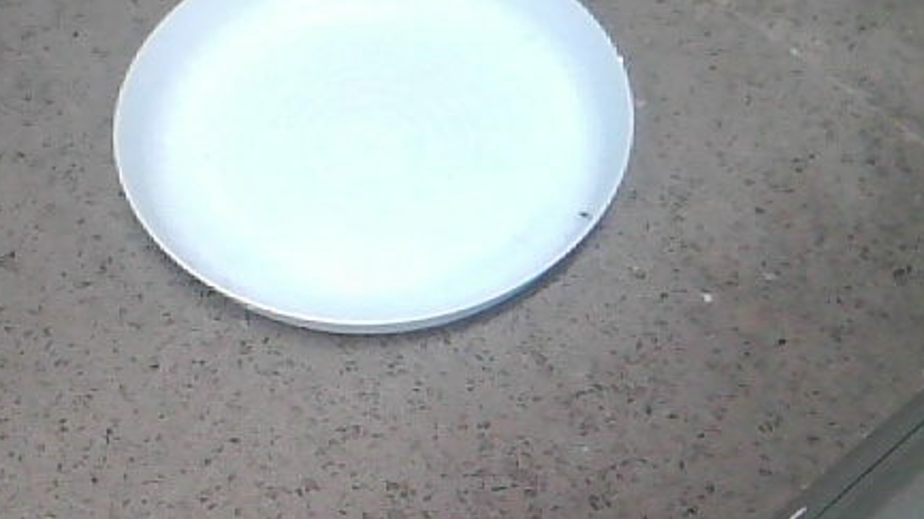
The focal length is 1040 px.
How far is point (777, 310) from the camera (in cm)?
34.5
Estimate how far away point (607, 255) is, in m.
0.359
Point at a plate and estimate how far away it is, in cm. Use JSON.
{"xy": [372, 129], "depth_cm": 38.8}
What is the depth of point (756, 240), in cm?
35.9
